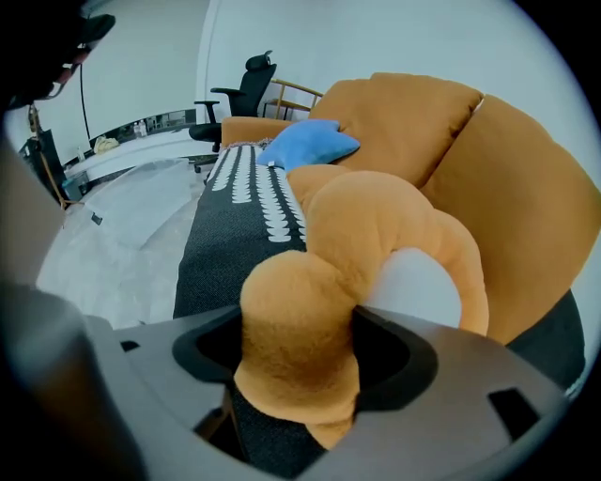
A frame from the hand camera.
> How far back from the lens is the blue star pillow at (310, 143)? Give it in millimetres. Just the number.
375
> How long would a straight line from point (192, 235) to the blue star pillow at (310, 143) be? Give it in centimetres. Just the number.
39.3
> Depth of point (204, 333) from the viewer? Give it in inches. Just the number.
1.8
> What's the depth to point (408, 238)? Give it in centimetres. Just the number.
9.5
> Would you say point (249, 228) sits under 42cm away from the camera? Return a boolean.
True
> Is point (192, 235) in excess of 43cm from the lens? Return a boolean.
False
